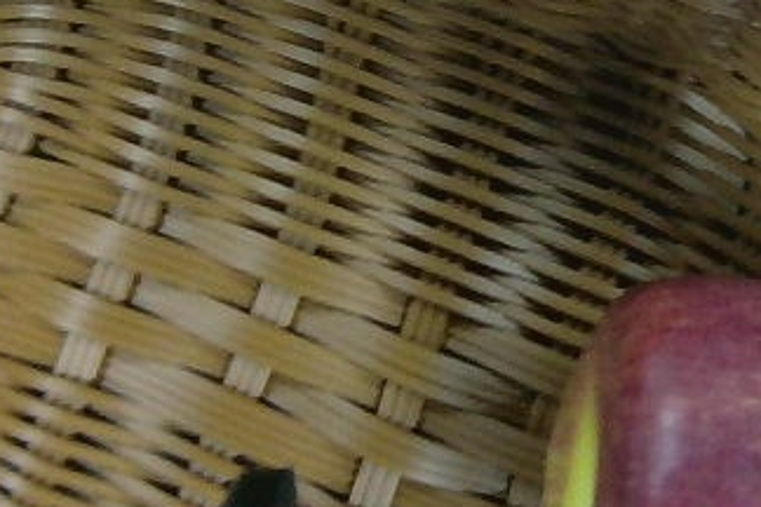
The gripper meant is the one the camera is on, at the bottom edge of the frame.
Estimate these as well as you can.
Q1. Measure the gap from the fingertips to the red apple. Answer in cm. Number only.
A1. 2.1

